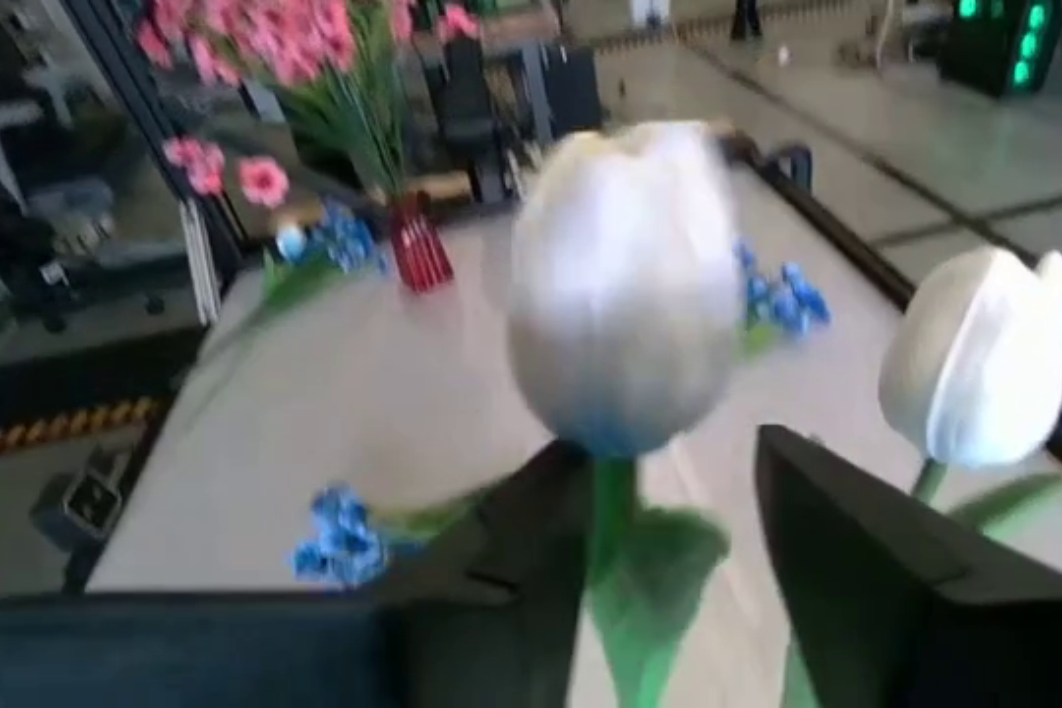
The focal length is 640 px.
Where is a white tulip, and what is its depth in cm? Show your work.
Pixel: (630, 292)
Edge pixels: (627, 132), (627, 455)
Apparent span = 455 - 132 = 323 px
Physical span ≈ 4.8 cm
Distance = focal length × physical span / apparent span = 640 × 4.8 / 323 = 9.5 cm
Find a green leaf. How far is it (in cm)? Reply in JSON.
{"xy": [648, 589], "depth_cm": 11.1}
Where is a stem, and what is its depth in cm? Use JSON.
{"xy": [616, 494], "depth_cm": 10.7}
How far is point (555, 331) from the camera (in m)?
0.09
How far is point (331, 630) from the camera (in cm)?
3.4
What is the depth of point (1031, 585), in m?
0.06
